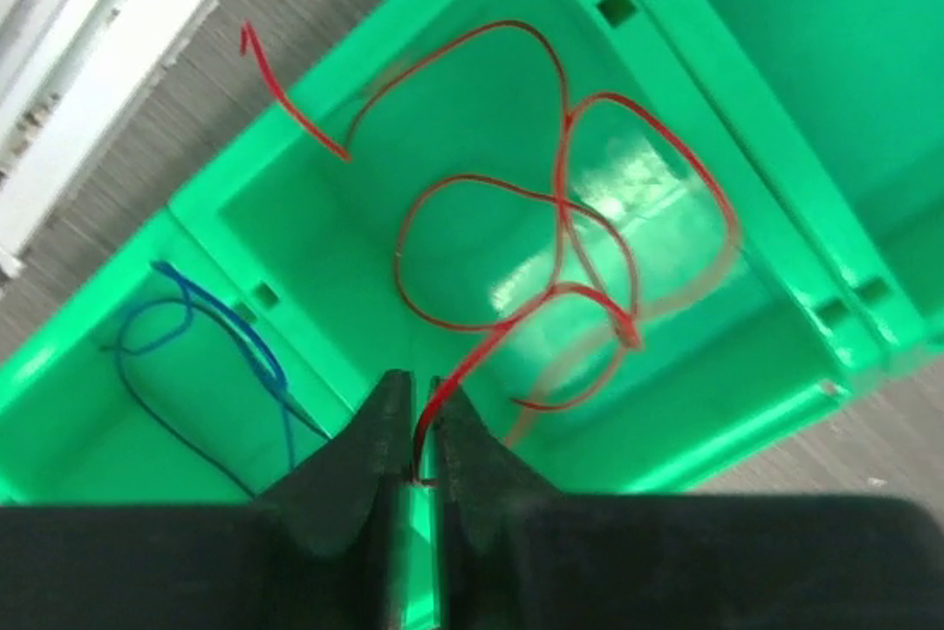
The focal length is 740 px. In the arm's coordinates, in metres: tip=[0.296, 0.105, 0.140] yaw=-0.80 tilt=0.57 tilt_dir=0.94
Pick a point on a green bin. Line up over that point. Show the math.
Green bin: pixel (765, 233)
Going straight down, the gripper lands at: (459, 250)
Gap right in the image: about 0.078 m
Gap up in the image: about 0.026 m
Image right, in the arm's axes = (cos(yaw), sin(yaw)) = (cos(-0.80), sin(-0.80)) = (0.697, -0.717)
Image up, in the arm's axes = (-sin(yaw), cos(yaw)) = (0.717, 0.697)
Move = gap right * image right + gap up * image up = 0.078 * (0.697, -0.717) + 0.026 * (0.717, 0.697) = (0.073, -0.038) m
Target = tip + move = (0.296, 0.105) + (0.073, -0.038) = (0.369, 0.067) m
Length of the move = sqrt(0.073^2 + (-0.038)^2) = 0.082 m
Lined up already (within 0.02 m)? 0.082 >= 0.02, so no
